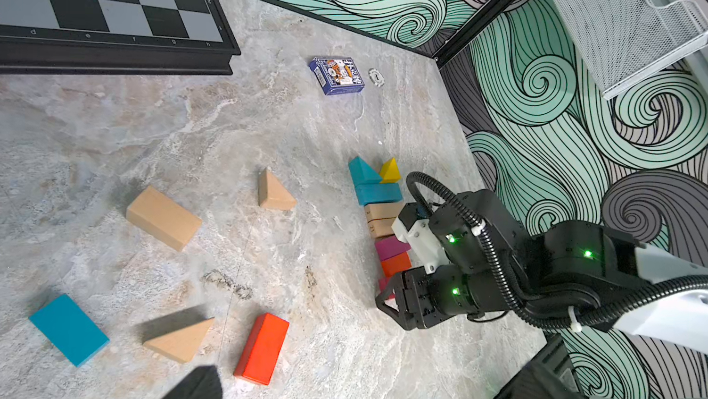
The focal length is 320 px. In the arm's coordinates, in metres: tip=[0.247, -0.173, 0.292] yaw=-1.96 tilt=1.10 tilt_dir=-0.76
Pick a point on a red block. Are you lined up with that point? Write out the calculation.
Red block: pixel (257, 363)
Going straight down, the gripper lands at: (190, 385)
Offset right in the image ≈ 0.051 m
Offset up in the image ≈ 0.018 m
Image right, in the arm's axes = (cos(yaw), sin(yaw)) = (cos(-1.96), sin(-1.96)) = (-0.379, -0.925)
Image up, in the arm's axes = (-sin(yaw), cos(yaw)) = (0.925, -0.379)
Move = offset right * image right + offset up * image up = 0.051 * (-0.379, -0.925) + 0.018 * (0.925, -0.379) = (-0.003, -0.054) m
Goal = tip + move = (0.247, -0.173) + (-0.003, -0.054) = (0.244, -0.227) m
Distance to move = sqrt((-0.003)^2 + (-0.054)^2) = 0.054 m
Lined up (within 0.02 m)? 0.054 >= 0.02, so no
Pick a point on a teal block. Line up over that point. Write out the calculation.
Teal block: pixel (65, 324)
Going straight down, the gripper lands at: (190, 385)
Offset right in the image ≈ -0.102 m
Offset up in the image ≈ 0.038 m
Image right, in the arm's axes = (cos(yaw), sin(yaw)) = (cos(-1.96), sin(-1.96)) = (-0.379, -0.925)
Image up, in the arm's axes = (-sin(yaw), cos(yaw)) = (0.925, -0.379)
Move = offset right * image right + offset up * image up = -0.102 * (-0.379, -0.925) + 0.038 * (0.925, -0.379) = (0.074, 0.080) m
Goal = tip + move = (0.247, -0.173) + (0.074, 0.080) = (0.321, -0.093) m
Distance to move = sqrt(0.074^2 + 0.080^2) = 0.109 m
Lined up to begin with (within 0.02 m)? 0.109 >= 0.02, so no
